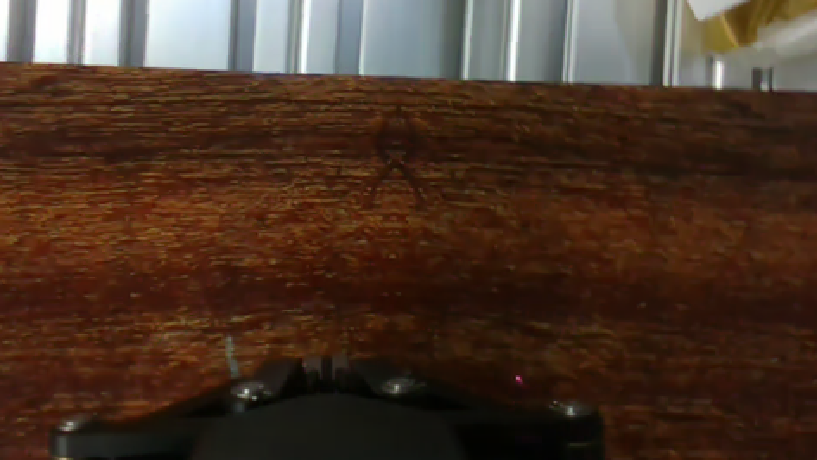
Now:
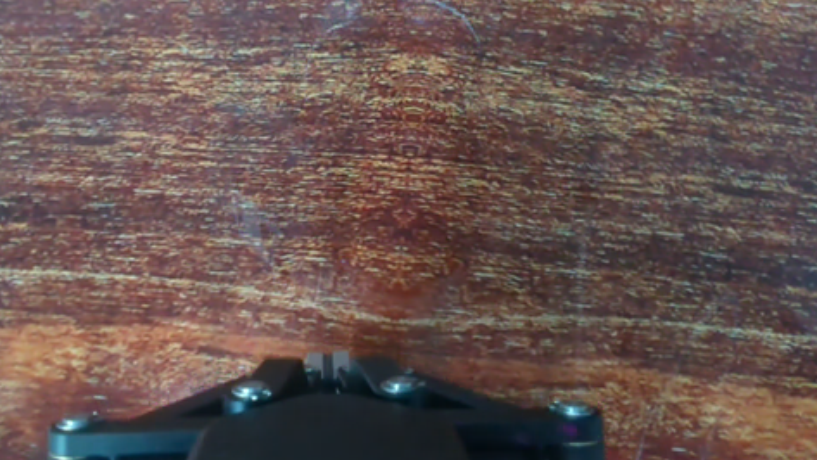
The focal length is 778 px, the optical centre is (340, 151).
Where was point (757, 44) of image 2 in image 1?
[670, 291]
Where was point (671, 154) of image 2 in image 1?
[613, 389]
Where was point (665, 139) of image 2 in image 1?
[607, 376]
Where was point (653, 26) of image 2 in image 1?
[585, 280]
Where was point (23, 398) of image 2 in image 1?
out of view
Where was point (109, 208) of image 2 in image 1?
out of view
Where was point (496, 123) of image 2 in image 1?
[463, 370]
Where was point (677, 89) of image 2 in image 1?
[611, 331]
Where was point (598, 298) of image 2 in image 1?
out of view
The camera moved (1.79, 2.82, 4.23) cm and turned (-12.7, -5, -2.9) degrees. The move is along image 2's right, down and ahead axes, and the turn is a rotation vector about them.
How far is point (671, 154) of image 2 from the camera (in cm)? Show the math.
Same point in image 1: (613, 389)
Lens distortion: small
Corrected for the turn = (613, 389) rotated by (12.7, 5, 2.9) degrees = (670, 229)
Disparity in y = 229 - 154 = 75 px
Pixels from centre = 229 - 151 = 78 px
Depth = (focal length * move down - pixels from centre * move ahead) / disparity = (778 * 2.82 - 78 * 4.23) / 75 = (2193.96 - 329.94) / 75 = 1864.02 / 75 = 24.9 cm
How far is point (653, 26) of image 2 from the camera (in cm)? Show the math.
Same point in image 1: (585, 280)
Lens distortion: small
Corrected for the turn = (585, 280) rotated by (12.7, 5, 2.9) degrees = (655, 122)
Disparity in y = 122 - 26 = 96 px
Pixels from centre = 122 - 151 = -29 px
Depth = (focal length * move down - pixels from centre * move ahead) / disparity = (778 * 2.82 - (-29) * 4.23) / 96 = (2193.96 - (-122.67)) / 96 = 2316.63 / 96 = 24.1 cm
